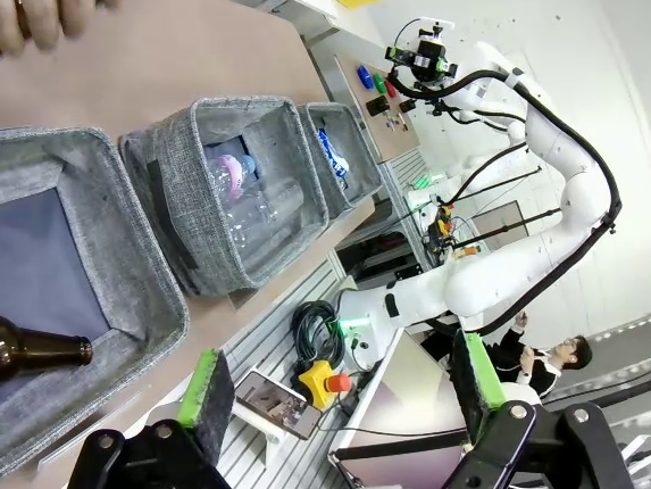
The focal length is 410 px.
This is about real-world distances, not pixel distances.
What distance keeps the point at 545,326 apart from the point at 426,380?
3.081 m

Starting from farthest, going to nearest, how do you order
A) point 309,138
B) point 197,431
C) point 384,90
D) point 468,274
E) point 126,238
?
1. point 384,90
2. point 468,274
3. point 309,138
4. point 126,238
5. point 197,431

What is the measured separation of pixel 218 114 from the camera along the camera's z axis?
477mm

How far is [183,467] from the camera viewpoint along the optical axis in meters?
0.085

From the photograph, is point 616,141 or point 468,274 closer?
point 468,274

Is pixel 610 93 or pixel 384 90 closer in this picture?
pixel 384 90

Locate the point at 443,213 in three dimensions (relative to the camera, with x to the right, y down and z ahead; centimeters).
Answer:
(64.2, -16.9, 217.3)

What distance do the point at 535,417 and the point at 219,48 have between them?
77.6cm

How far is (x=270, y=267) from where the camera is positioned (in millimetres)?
502

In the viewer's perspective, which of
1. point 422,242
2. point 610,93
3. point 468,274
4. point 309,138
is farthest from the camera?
point 610,93

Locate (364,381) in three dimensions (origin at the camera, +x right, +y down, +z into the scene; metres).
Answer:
(0.100, 0.353, 1.020)

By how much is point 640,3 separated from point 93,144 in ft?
10.047

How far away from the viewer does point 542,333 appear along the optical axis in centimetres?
361.3

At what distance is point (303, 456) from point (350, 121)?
0.752 meters

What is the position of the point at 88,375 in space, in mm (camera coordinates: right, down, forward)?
(-220, 122, 324)

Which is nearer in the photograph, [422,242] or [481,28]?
[422,242]

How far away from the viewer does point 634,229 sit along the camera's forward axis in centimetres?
289.6

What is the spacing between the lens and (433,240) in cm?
206.4

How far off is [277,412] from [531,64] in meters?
3.423

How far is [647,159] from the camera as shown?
2672mm

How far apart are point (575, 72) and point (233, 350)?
345.1 cm

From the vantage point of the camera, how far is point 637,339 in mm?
2850

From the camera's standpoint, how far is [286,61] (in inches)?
36.56
